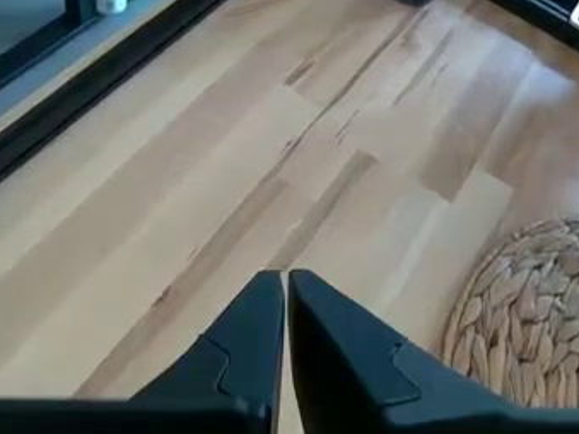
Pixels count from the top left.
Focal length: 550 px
In this picture, how far from the camera is the surface at (169, 349) in centimeters? Round it.
Answer:
35 cm
In this picture, how far from the camera is the surface at (224, 344) in centimeters? Round it.
Answer:
7 cm
In this picture, how far from the camera is the surface at (72, 255) in centimeters? Round it.
Answer:
36 cm
In this picture, how far from the camera is the surface at (455, 291) in centimeters? Round it.
Answer:
42 cm
In this picture, how far from the camera is the surface at (386, 248) in centimeters? Round it.
Answer:
43 cm
